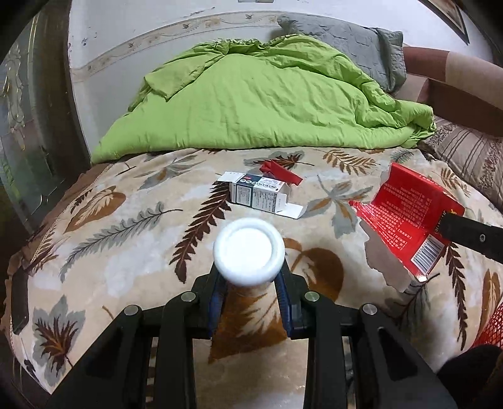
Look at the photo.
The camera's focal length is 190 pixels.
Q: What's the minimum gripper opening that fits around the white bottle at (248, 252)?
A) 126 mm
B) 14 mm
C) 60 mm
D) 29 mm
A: D
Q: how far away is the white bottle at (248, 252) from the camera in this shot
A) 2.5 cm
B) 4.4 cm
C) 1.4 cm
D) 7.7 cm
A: D
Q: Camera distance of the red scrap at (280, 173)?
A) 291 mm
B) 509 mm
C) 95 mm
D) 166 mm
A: A
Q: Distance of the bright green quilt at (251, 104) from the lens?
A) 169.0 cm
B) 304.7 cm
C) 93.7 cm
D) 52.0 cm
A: D
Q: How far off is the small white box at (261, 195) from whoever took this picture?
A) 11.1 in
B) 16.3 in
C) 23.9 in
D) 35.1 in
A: A
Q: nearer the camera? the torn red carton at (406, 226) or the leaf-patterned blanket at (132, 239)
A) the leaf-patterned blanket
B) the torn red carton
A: B
